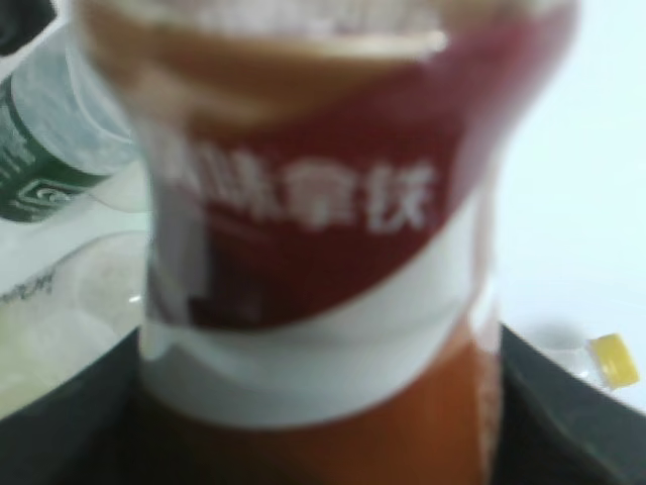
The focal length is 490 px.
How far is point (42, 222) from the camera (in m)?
0.242
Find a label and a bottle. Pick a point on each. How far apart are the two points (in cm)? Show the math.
Label: at (38, 184), depth ≈ 20.3 cm
Bottle: at (66, 140), depth ≈ 18.8 cm
Difference in the image plane ≈ 2.4 cm
Depth difference = 20.3 - 18.8 = 1.5 cm
Total distance = √(difference in the image plane² + depth difference²) = √(2.4² + 1.5²) = 2.8 cm
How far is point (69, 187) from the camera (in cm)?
21.0
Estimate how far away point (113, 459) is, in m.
0.063
